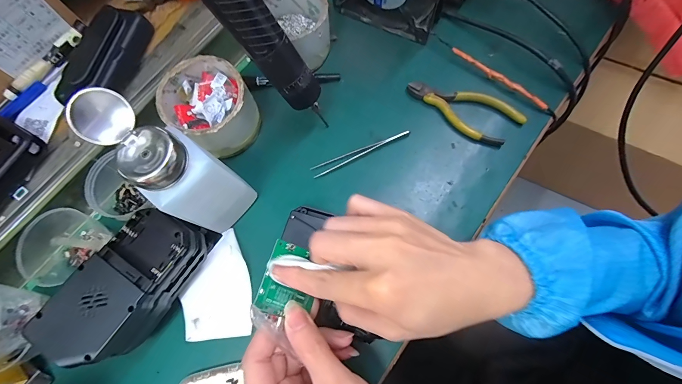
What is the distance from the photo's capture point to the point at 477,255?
237 mm

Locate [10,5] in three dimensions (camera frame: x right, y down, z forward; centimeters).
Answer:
(-27.6, -15.6, 26.5)

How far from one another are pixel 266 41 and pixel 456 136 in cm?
20.4

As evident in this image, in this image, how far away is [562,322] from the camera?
226mm

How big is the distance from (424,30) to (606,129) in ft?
2.207

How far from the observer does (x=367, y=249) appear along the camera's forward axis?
213mm

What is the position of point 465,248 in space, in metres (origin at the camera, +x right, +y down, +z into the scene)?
(0.093, 0.042, 0.238)

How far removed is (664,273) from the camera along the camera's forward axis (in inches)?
10.32

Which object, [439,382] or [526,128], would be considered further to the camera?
[439,382]

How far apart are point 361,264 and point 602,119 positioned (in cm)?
83.6

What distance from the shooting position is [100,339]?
216mm

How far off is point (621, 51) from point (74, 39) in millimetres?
1027

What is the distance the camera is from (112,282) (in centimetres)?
22.7

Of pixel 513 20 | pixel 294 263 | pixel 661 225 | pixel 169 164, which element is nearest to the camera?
pixel 169 164

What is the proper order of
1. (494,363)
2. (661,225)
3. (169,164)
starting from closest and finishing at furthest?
(169,164) → (661,225) → (494,363)

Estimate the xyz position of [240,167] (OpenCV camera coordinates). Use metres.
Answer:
(-0.103, -0.025, 0.326)

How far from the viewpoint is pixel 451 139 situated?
327mm

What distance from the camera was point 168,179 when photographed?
8.42 inches

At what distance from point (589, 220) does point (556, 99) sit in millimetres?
133

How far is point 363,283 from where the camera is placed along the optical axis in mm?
201

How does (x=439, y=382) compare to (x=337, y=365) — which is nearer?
(x=337, y=365)

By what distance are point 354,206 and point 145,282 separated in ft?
0.533

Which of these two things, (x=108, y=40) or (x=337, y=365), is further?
(x=108, y=40)
